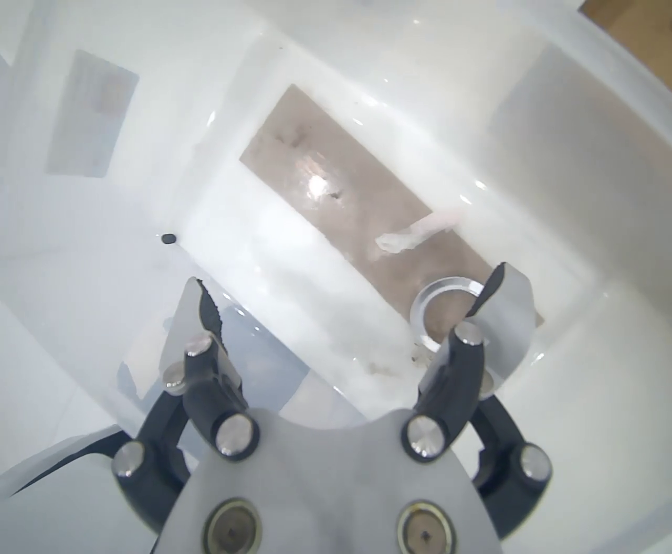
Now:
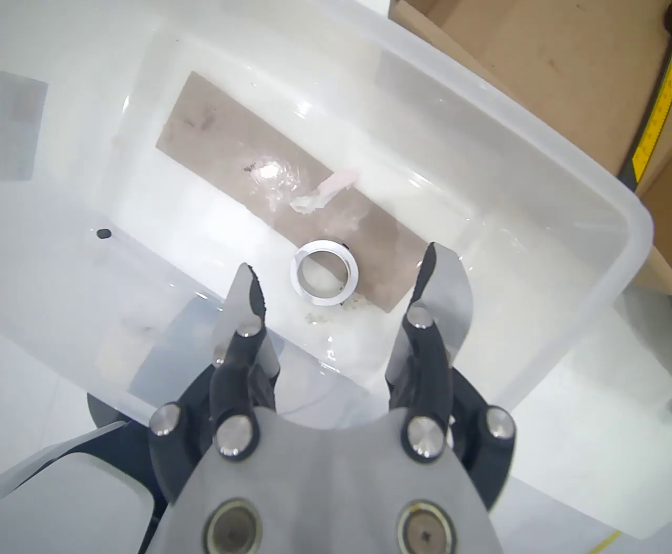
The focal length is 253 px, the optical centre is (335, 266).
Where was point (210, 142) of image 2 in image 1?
[298, 162]
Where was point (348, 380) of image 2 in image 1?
hidden
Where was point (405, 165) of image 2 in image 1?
[519, 214]
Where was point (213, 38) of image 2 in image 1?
[321, 50]
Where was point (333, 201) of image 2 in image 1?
[427, 244]
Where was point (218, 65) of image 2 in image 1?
[321, 80]
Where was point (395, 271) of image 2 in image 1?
hidden
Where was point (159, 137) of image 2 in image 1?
[245, 150]
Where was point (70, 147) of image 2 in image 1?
[147, 147]
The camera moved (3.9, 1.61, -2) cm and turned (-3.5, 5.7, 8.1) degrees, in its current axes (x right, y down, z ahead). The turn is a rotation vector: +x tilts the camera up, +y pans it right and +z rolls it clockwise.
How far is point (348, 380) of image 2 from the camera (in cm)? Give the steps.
Same point in image 1: hidden, so can't triangulate
Depth ≈ 21.6 cm
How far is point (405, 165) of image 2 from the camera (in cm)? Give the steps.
Same point in image 1: (519, 214)
Lens distortion: small
With the camera's turn undone = (519, 214) rotated by (3.5, -5.7, -8.1) degrees = (476, 179)
Shift in x = 476 - 405 = 71 px
Pixels from centre = 476 - 335 = 141 px
Depth = (focal length · move right - pixels from centre · move ahead) / shift = (253 · 3.9 - 141 · (-2)) / 71 = (986.7 - (-282)) / 71 = 1268.7 / 71 = 17.9 cm
